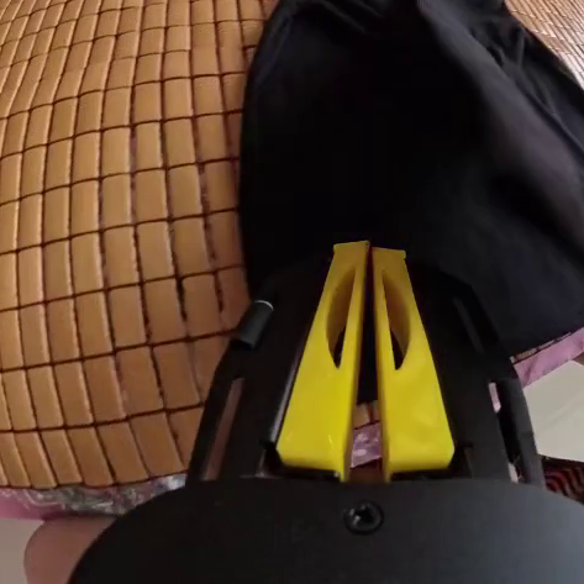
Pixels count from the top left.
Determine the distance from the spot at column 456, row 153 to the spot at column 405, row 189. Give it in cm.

The Euclidean distance from the spot at column 456, row 153 to the spot at column 405, row 189 measures 7.0 cm.

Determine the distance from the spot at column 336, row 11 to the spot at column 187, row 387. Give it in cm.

The Euclidean distance from the spot at column 336, row 11 to the spot at column 187, row 387 measures 37.4 cm.

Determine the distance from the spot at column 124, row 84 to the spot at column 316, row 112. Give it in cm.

The Euclidean distance from the spot at column 124, row 84 to the spot at column 316, row 112 measures 17.6 cm.

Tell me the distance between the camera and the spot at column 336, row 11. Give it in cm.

The spot at column 336, row 11 is at a depth of 28.9 cm.

